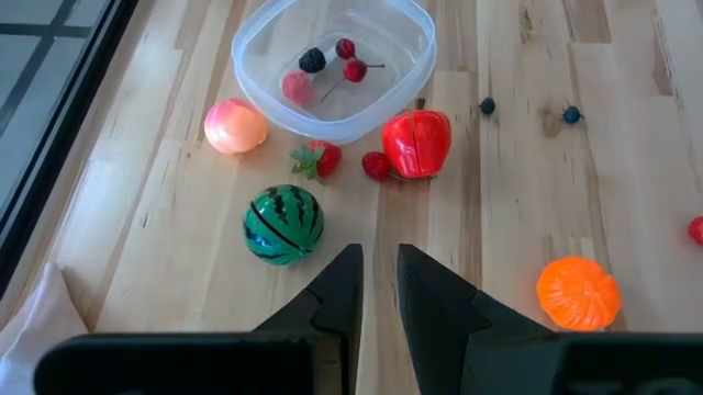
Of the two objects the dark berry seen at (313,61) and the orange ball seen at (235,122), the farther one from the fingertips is the dark berry.
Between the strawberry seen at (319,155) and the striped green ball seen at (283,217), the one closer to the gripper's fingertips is the striped green ball.
